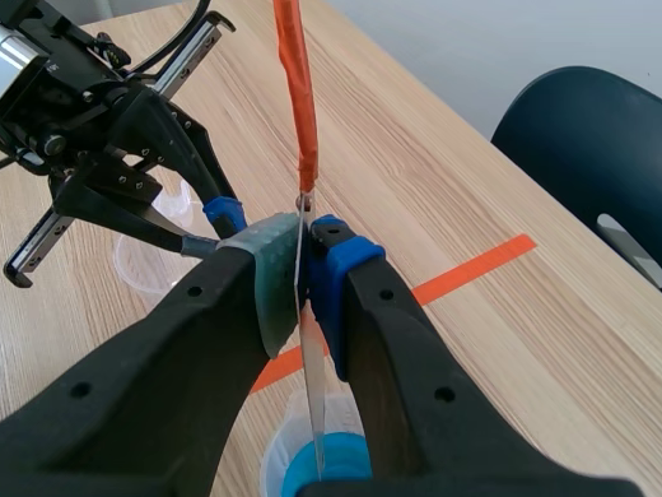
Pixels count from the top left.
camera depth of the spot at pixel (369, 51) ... 718 mm
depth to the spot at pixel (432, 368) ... 70 mm
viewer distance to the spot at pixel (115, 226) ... 240 mm
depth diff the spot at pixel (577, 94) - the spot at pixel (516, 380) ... 149 mm
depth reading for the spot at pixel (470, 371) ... 413 mm
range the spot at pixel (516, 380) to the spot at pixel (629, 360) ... 102 mm
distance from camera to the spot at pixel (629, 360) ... 412 mm
